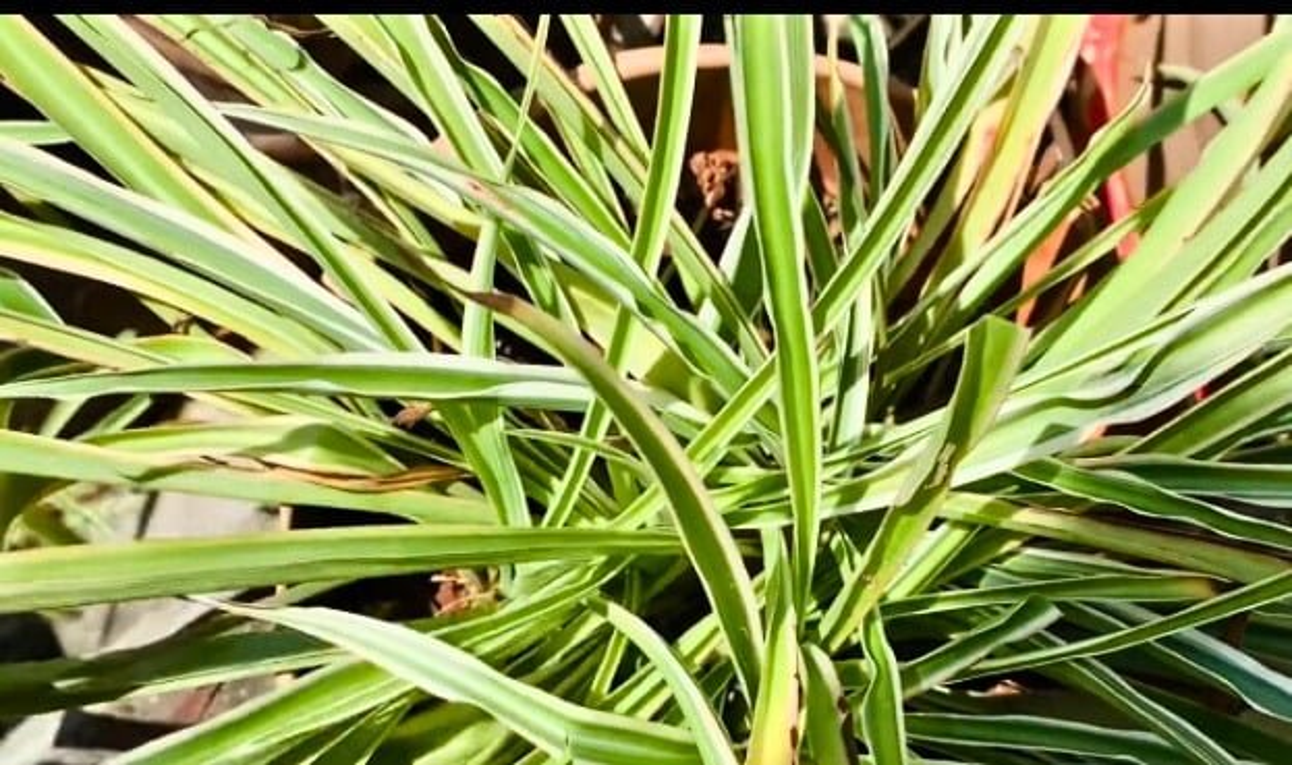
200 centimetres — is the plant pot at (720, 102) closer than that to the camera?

yep

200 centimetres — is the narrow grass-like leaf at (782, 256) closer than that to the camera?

yep

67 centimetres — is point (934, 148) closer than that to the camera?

nope

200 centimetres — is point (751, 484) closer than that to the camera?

yep

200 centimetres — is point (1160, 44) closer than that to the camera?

yep

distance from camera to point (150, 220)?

103.2 centimetres

